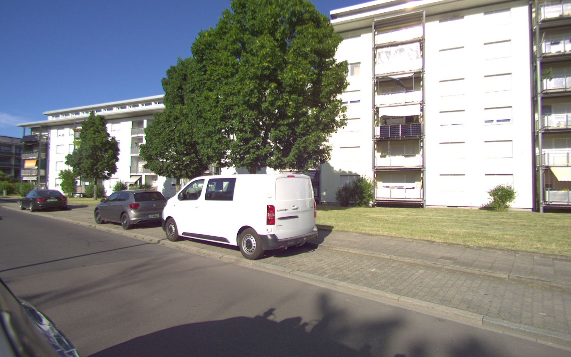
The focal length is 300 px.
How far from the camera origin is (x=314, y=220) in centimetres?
731

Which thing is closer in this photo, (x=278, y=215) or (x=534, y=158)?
(x=278, y=215)

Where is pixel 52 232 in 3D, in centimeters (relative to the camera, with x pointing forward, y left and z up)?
(1014, 780, -182)

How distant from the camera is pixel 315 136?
13408 mm

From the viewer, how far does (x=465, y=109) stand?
1018 inches

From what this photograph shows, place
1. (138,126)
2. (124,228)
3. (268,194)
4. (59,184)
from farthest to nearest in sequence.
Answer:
(59,184) > (138,126) > (124,228) > (268,194)

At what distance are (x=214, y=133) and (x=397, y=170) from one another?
715 inches

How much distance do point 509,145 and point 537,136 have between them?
2.02 m

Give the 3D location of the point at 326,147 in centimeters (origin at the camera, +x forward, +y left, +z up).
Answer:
(1533, -237, 153)

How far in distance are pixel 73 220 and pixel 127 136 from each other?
3369cm

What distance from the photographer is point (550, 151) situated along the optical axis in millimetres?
23922

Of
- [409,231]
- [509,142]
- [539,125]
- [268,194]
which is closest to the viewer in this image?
[268,194]

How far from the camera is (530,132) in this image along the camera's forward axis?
24026 mm

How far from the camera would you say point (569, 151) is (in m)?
23.5

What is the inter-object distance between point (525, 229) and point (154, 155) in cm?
2179

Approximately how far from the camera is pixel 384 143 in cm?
2862

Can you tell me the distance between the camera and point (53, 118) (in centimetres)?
5347

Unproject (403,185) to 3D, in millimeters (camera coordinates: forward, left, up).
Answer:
(27997, -11505, -740)

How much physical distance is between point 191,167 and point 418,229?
17698 millimetres

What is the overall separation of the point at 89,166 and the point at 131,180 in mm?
14885

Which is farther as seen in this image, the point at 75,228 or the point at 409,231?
the point at 75,228

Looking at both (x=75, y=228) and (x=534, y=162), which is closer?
(x=75, y=228)

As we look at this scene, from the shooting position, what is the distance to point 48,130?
5081 cm
